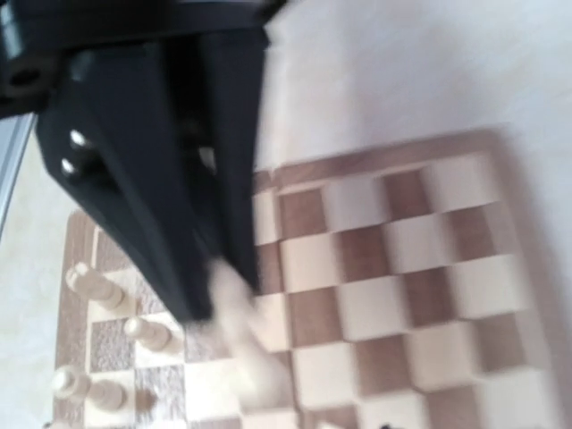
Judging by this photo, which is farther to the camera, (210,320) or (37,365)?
(37,365)

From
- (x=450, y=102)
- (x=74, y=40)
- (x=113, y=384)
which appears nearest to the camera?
(x=74, y=40)

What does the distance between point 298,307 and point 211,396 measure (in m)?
0.064

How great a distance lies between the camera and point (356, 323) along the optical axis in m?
0.224

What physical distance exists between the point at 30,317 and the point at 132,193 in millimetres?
245

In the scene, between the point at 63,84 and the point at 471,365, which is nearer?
the point at 63,84

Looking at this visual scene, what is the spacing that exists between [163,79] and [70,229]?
0.716 ft

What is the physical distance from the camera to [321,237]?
9.76 inches

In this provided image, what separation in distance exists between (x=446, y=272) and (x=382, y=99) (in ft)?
0.457

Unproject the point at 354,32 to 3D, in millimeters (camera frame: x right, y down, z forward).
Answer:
(57, -144, 344)

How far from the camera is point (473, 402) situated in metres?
0.197

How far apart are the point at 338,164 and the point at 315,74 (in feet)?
0.334

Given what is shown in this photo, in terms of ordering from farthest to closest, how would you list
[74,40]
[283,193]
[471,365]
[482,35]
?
[482,35] > [283,193] > [471,365] > [74,40]

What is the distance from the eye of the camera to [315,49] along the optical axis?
0.344m

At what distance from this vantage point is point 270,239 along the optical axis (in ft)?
0.831

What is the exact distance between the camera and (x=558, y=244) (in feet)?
0.797

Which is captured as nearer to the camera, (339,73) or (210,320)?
(210,320)

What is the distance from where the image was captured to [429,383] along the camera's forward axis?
20.5 cm

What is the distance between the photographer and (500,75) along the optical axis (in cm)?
30.0

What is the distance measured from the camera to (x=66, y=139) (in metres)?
0.119

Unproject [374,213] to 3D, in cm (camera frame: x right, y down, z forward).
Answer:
(5.1, -0.1, 24.8)

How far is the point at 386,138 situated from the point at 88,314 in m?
0.219

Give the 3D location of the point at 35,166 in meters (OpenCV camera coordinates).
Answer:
(-0.207, -0.040, 0.354)
